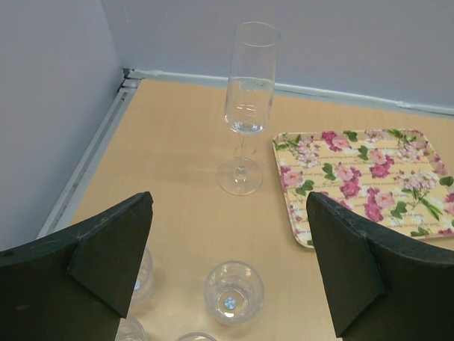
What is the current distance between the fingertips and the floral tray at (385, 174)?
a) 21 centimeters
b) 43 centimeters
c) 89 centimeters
b) 43 centimeters
